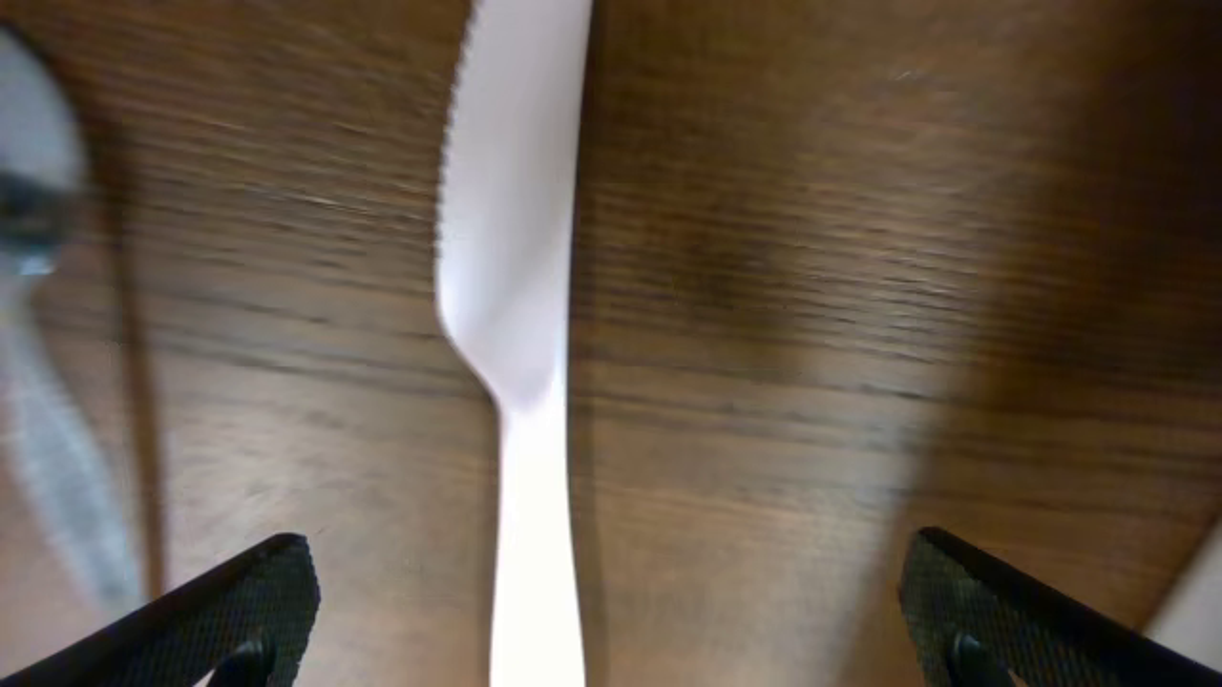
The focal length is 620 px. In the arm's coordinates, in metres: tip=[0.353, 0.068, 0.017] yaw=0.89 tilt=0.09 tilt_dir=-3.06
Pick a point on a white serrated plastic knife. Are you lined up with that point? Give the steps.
White serrated plastic knife: pixel (516, 111)
Spot straight below the gripper: (617, 462)
Gap right in the picture ~ -0.016 m
Gap up in the picture ~ 0.064 m
Picture right, in the arm's axes = (cos(yaw), sin(yaw)) = (cos(0.89), sin(0.89)) = (0.629, 0.777)
Picture up, in the arm's axes = (-sin(yaw), cos(yaw)) = (-0.777, 0.629)
Move = gap right * picture right + gap up * picture up = -0.016 * (0.629, 0.777) + 0.064 * (-0.777, 0.629) = (-0.060, 0.028) m
New position = tip + move = (0.353, 0.068) + (-0.060, 0.028) = (0.293, 0.096) m
Length of the move = sqrt((-0.060)**2 + 0.028**2) = 0.066 m
Lined up (within 0.02 m)? 0.066 >= 0.02, so no
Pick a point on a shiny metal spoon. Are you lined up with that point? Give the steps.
Shiny metal spoon: pixel (58, 460)
Spot straight below the gripper: (617, 462)
Gap right in the picture ~ -0.116 m
Gap up in the picture ~ -0.004 m
Picture right, in the arm's axes = (cos(yaw), sin(yaw)) = (cos(0.89), sin(0.89)) = (0.629, 0.777)
Picture up, in the arm's axes = (-sin(yaw), cos(yaw)) = (-0.777, 0.629)
Move = gap right * picture right + gap up * picture up = -0.116 * (0.629, 0.777) + (-0.004) * (-0.777, 0.629) = (-0.070, -0.093) m
New position = tip + move = (0.353, 0.068) + (-0.070, -0.093) = (0.283, -0.025) m
Length of the move = sqrt((-0.070)**2 + (-0.093)**2) = 0.116 m
Lined up (within 0.02 m)? 0.116 >= 0.02, so no
